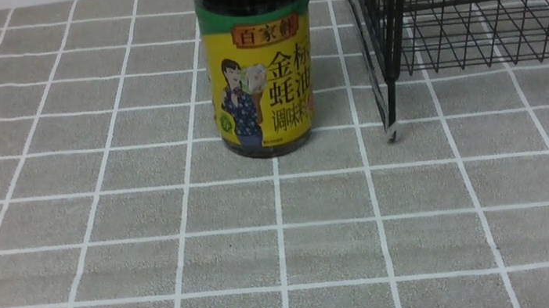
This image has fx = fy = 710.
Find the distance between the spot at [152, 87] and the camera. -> 0.457 metres.
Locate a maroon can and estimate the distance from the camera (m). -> I can't see the maroon can here.
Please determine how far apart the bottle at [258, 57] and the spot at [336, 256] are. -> 0.105 metres.
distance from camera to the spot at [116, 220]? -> 0.360 metres.
